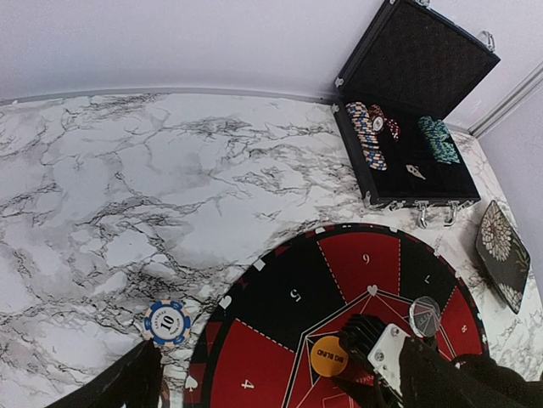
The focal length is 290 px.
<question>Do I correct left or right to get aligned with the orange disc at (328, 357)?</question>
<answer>Right.</answer>
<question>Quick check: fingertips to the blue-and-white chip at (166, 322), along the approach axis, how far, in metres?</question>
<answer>That'd be 0.095m.</answer>
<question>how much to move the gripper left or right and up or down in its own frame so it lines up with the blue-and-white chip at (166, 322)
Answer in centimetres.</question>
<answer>You'd move 9.4cm left and 8.9cm down.</answer>
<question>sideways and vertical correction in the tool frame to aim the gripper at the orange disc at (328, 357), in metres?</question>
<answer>It's 0.058m right and 0.189m down in the gripper's frame.</answer>
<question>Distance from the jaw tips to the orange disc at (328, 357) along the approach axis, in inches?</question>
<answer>5.4in or so.</answer>
